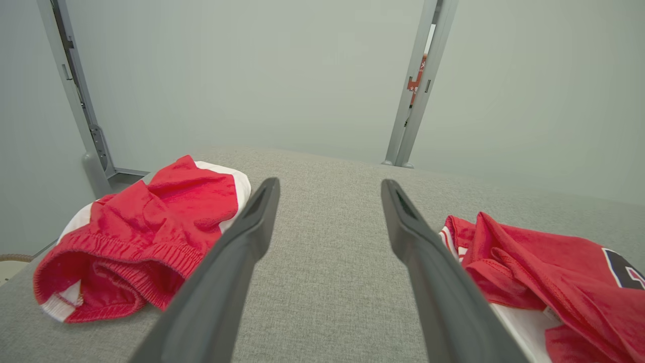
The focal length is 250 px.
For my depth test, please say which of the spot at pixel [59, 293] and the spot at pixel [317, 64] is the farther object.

The spot at pixel [317, 64]

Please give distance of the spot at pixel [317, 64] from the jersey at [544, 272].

647 millimeters

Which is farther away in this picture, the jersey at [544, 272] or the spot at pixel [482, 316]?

The jersey at [544, 272]

